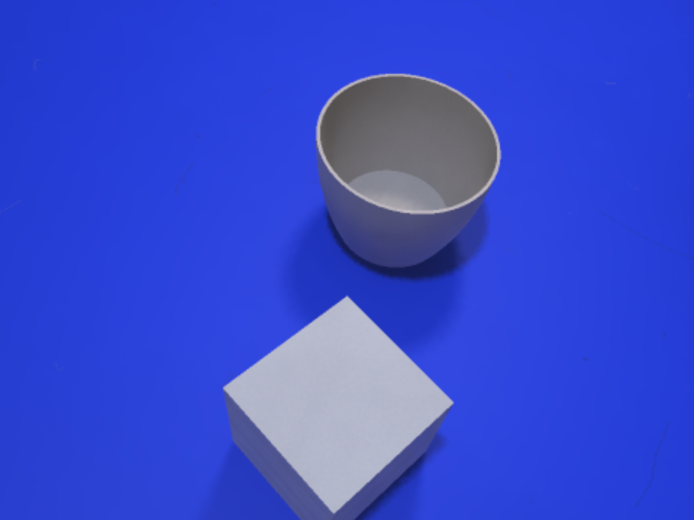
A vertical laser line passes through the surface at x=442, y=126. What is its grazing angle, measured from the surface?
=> 9°
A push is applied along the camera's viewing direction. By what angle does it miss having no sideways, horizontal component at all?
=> 33°
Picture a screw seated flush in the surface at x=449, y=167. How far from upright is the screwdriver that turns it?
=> 75°
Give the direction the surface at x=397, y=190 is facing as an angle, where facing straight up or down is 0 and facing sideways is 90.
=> 0°
